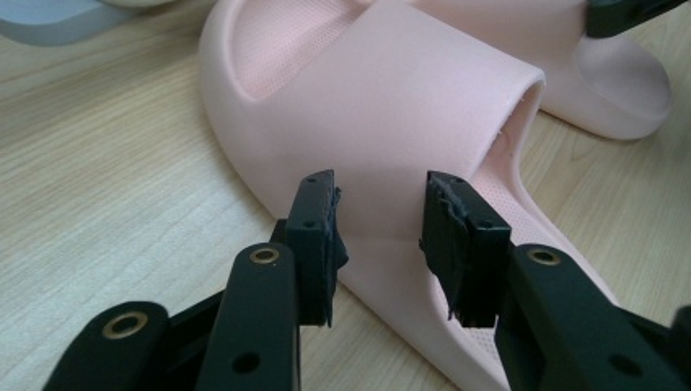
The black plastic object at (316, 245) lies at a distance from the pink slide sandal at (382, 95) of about 6.3 centimetres.
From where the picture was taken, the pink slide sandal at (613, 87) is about 26.6 centimetres away.
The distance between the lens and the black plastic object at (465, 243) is 9.1 centimetres.
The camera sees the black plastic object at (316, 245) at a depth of 8.9 centimetres.
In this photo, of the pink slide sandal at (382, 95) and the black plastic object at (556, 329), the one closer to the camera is the black plastic object.
